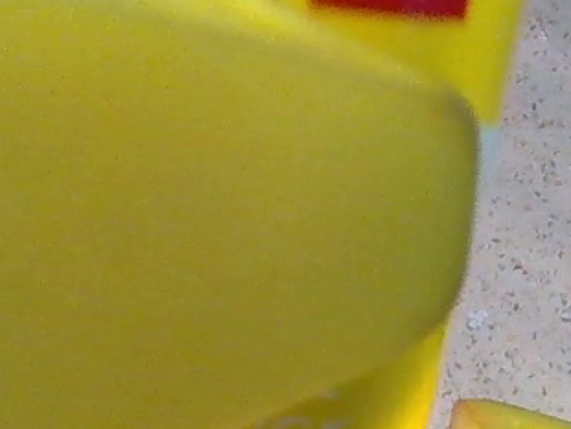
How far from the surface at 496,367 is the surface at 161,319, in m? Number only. 0.328
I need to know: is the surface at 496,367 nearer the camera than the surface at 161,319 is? no
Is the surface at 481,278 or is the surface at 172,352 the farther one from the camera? surface at 481,278
